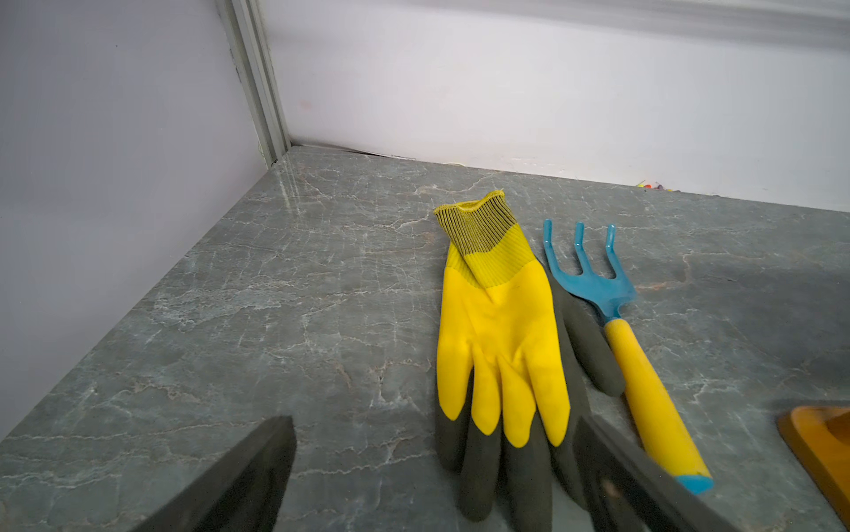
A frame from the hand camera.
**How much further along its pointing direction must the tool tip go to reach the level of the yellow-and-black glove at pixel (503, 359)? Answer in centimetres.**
Approximately 8.3 cm.

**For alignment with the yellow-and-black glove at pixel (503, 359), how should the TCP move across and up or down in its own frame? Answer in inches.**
Move 1.9 in right and 2.0 in down.

